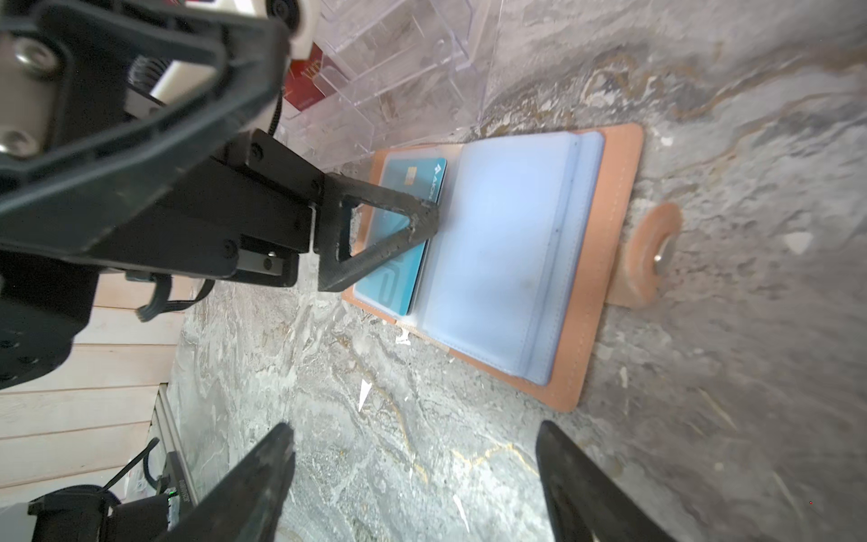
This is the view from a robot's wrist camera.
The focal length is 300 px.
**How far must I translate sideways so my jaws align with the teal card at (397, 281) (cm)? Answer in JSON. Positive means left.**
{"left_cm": 1.3}

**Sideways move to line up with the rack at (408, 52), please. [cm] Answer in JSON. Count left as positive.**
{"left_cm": 0.8}

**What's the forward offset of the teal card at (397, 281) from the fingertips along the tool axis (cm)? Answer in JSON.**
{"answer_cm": 9.6}

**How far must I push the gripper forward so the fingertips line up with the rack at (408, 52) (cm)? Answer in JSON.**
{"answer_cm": 21.2}

